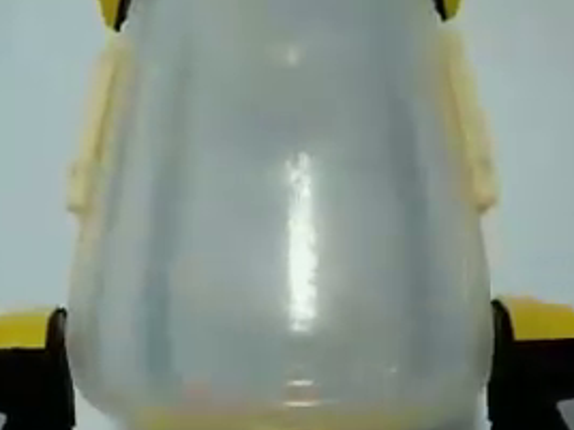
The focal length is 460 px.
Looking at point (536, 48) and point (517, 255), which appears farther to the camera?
point (536, 48)

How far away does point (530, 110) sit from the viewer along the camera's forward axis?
0.657 ft

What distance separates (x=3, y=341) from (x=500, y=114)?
0.710 feet

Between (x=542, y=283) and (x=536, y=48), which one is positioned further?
(x=536, y=48)

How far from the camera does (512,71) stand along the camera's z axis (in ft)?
0.68

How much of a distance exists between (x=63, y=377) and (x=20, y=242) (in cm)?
12.9

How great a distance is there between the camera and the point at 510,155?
194 mm

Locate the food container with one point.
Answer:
(279, 204)

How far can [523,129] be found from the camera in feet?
0.65

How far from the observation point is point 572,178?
188 millimetres

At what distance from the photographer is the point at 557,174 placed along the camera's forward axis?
18.9 centimetres

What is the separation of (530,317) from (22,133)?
23.5cm

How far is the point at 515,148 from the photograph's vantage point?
195mm

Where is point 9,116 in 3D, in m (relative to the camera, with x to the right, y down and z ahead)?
(-0.152, -0.046, 0.212)

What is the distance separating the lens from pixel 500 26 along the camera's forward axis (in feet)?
0.71

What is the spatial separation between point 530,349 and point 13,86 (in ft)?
0.87

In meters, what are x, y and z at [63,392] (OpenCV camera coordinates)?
(-0.047, 0.042, 0.085)

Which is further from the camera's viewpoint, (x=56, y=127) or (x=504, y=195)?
(x=56, y=127)
